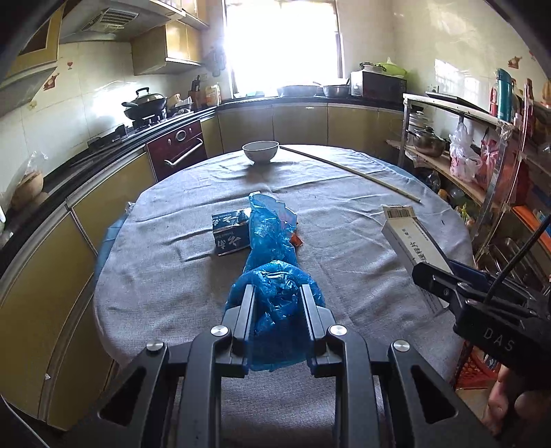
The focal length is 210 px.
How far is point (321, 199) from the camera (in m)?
0.45
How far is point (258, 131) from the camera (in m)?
1.52
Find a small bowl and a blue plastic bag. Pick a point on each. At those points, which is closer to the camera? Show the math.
Small bowl: pixel (259, 151), depth ≈ 60.5 cm
Blue plastic bag: pixel (280, 338), depth ≈ 10.5 cm
Depths: 10.5 < 60.5
Answer: blue plastic bag
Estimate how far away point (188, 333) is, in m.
0.23
